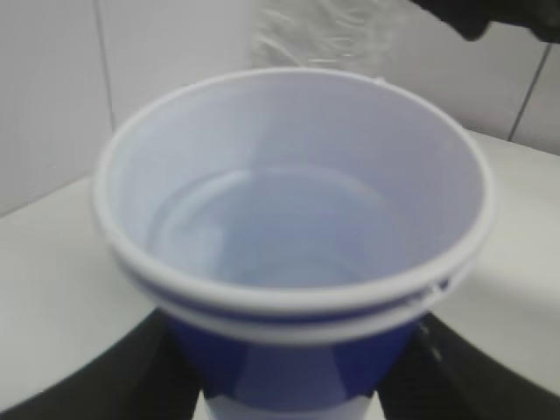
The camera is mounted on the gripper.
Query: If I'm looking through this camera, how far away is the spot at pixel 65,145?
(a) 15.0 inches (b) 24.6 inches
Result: a
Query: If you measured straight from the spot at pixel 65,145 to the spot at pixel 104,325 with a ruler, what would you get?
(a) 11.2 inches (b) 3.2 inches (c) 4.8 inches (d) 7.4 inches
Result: d
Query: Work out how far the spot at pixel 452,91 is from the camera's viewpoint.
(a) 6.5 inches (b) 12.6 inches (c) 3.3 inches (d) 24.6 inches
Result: d
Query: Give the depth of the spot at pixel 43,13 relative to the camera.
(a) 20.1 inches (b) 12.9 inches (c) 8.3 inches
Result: b
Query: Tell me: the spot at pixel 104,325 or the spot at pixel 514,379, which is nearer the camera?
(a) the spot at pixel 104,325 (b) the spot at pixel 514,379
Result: b
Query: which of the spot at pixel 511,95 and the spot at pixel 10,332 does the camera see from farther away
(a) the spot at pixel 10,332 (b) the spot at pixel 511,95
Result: b
